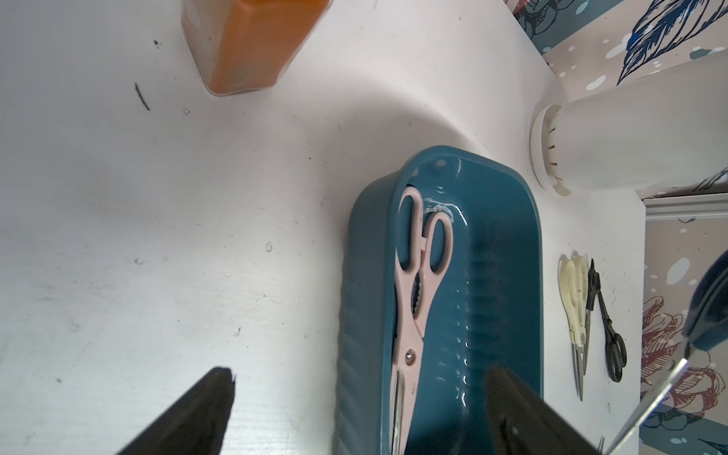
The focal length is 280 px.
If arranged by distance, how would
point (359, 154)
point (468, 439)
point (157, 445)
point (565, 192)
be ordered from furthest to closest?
point (565, 192), point (468, 439), point (359, 154), point (157, 445)

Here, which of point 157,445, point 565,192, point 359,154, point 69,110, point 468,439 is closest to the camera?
point 157,445

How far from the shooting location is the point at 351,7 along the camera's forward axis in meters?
0.21

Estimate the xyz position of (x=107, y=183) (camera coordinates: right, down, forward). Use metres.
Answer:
(-0.123, -0.020, 0.132)

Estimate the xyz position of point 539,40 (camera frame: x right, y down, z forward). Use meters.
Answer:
(0.270, -0.270, 0.426)

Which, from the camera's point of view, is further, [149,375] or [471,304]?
[471,304]

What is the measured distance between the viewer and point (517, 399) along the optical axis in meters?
0.08

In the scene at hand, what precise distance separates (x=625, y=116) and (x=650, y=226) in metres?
0.63

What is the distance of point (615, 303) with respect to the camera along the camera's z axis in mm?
541

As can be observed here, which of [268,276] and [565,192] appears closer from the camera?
[268,276]

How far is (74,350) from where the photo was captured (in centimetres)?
12.5

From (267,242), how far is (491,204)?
7.47 inches

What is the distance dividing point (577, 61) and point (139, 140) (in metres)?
0.59

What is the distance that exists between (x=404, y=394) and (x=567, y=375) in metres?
0.34

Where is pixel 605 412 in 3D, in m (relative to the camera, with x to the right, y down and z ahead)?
(0.411, 0.295, 0.492)

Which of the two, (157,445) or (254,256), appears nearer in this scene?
(157,445)

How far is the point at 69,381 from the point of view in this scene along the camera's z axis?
0.405 ft

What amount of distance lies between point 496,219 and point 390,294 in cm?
15.8

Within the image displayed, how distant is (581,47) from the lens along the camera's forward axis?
42.9 centimetres

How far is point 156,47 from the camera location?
0.14 meters

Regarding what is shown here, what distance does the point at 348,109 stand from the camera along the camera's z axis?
0.21 metres

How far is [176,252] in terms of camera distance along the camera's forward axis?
0.482ft

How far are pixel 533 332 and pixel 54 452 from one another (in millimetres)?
293
